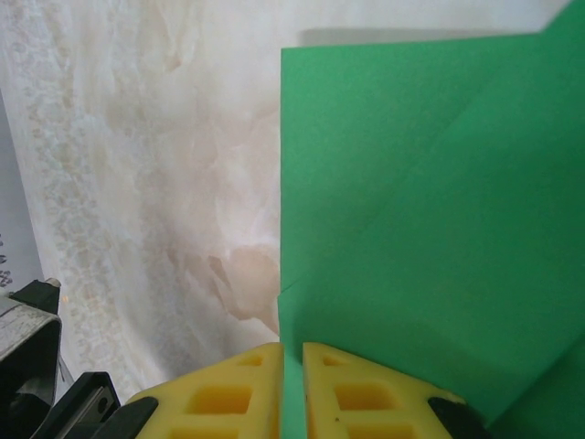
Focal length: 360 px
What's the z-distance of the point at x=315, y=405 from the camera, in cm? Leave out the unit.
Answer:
6.1
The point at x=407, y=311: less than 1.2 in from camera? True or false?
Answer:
false
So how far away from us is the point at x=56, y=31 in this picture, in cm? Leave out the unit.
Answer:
21.3
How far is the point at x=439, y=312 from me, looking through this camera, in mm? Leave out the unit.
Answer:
66
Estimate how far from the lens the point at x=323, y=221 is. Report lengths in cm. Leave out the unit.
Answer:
8.3
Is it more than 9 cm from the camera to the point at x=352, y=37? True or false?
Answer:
false
